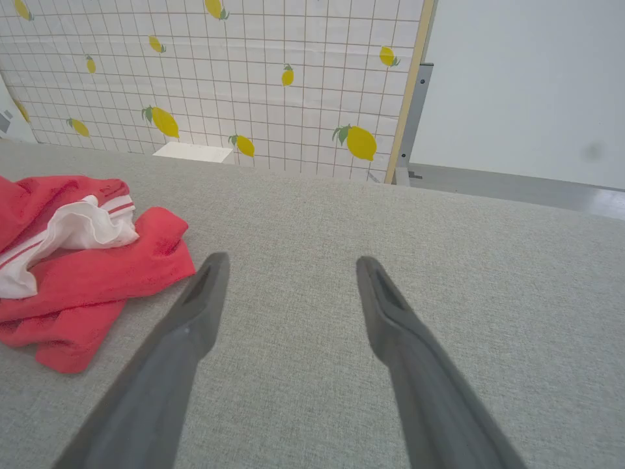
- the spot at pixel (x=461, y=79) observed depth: 909 mm
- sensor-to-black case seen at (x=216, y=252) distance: not found
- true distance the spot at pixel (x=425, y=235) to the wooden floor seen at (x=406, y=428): no wooden floor in view
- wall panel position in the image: (x=255, y=84)
